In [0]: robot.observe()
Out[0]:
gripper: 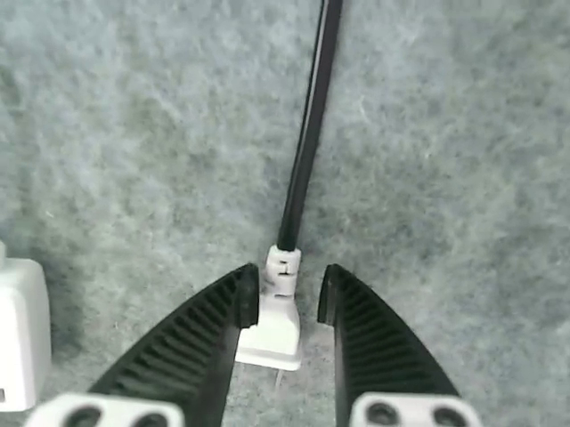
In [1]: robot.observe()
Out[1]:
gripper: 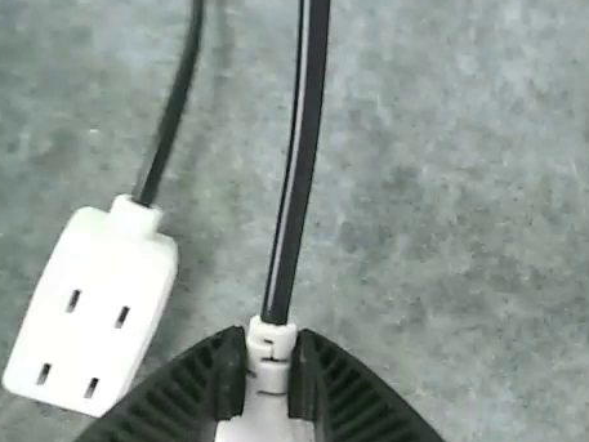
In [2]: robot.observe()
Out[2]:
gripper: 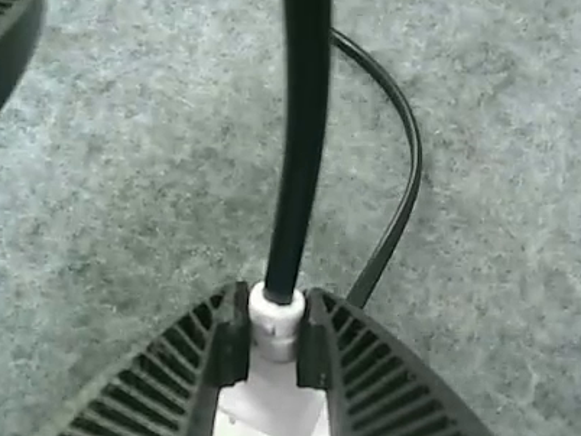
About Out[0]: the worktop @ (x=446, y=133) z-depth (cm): 13
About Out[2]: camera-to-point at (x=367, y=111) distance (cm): 23
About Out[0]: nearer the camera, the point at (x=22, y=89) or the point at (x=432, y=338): point at (x=22, y=89)
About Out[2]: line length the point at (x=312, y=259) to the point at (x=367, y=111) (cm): 6
